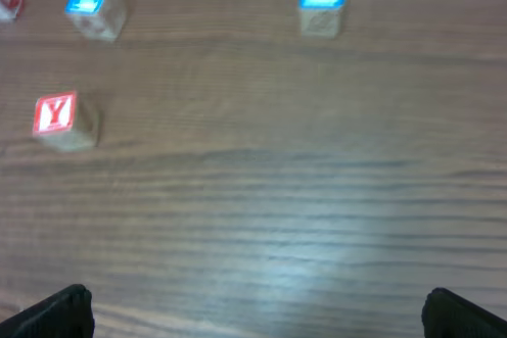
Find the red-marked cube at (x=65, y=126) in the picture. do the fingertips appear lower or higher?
In the picture, the fingertips appear lower than the red-marked cube at (x=65, y=126).
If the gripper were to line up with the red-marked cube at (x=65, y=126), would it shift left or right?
My answer: left.
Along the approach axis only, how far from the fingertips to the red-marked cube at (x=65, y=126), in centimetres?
15.1 centimetres from the fingertips.
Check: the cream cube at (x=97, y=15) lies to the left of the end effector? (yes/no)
Yes.
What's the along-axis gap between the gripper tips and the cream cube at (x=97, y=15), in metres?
0.222 metres.
